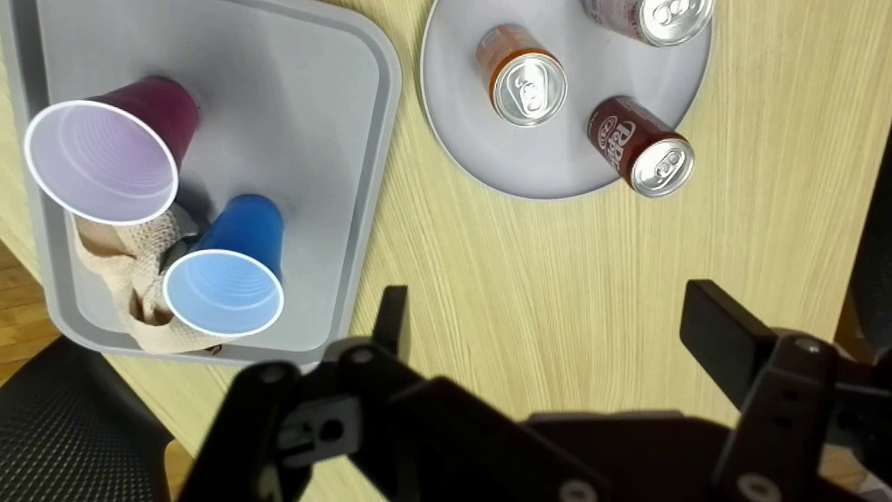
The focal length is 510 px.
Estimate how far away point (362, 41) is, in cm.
43.5
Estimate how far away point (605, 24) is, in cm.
41.4
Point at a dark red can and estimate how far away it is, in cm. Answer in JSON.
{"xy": [637, 143], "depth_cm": 41.6}
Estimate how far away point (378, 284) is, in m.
0.580
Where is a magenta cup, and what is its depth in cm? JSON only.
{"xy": [122, 143], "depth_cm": 42.5}
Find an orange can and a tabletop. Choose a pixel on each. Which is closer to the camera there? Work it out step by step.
Orange can: pixel (526, 84), depth ≈ 36.7 cm
Tabletop: pixel (501, 279), depth ≈ 59.6 cm
Depths: 36.7 < 59.6
Closer to the camera: orange can
